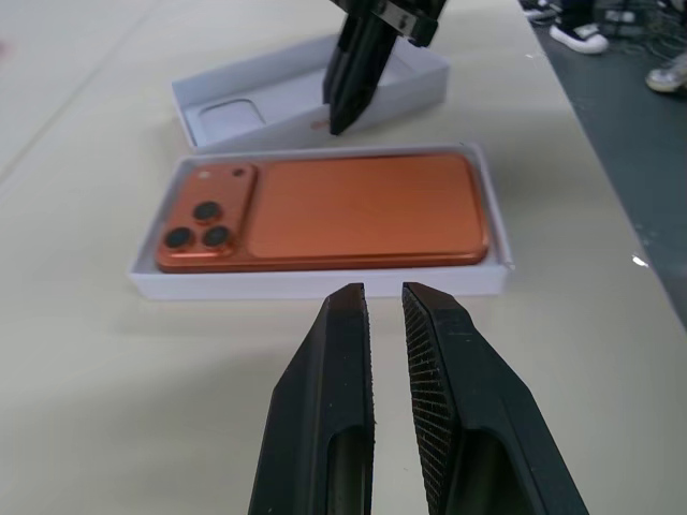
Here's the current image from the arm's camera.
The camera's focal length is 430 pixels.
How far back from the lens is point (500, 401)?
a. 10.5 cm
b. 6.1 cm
b. 6.1 cm
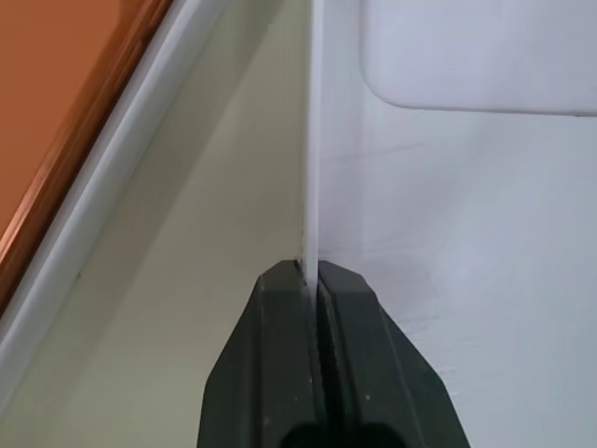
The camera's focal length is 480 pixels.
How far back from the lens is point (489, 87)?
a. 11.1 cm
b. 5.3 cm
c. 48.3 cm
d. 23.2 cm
a. 11.1 cm
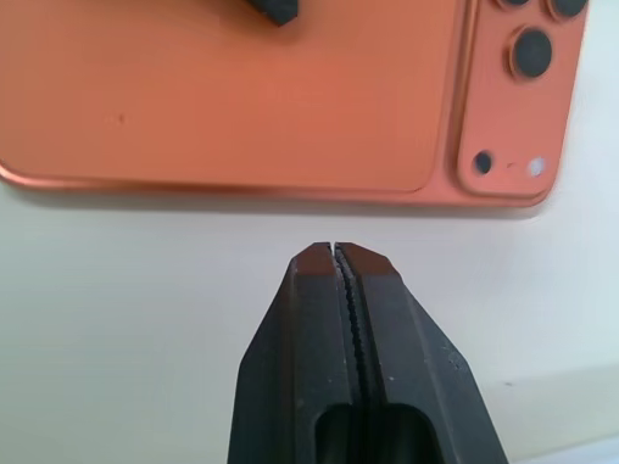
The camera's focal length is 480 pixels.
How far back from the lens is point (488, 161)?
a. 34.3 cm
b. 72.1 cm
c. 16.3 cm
c. 16.3 cm
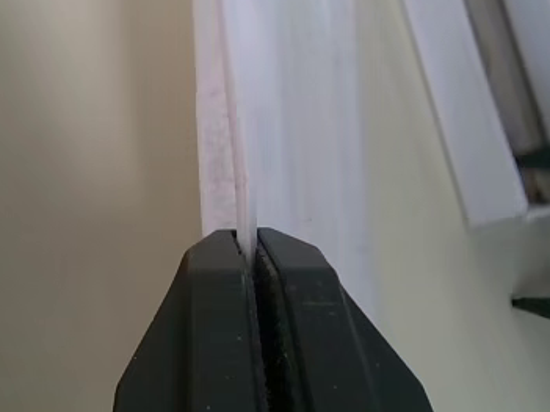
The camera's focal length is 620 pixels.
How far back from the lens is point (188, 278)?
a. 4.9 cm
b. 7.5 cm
b. 7.5 cm
